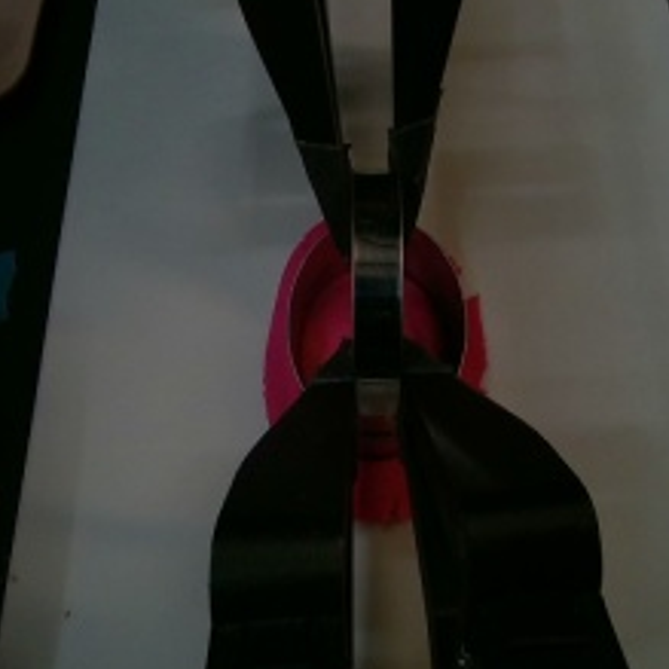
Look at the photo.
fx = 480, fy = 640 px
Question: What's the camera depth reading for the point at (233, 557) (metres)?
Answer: The depth is 0.073 m.

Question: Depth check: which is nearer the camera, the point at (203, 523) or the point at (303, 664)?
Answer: The nearer one is the point at (303, 664).

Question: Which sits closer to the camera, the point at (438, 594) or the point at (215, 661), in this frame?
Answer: The point at (215, 661) is the nearer one.

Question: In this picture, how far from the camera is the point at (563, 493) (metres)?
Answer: About 0.075 m.

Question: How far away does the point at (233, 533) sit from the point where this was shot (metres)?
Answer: Around 0.075 m.

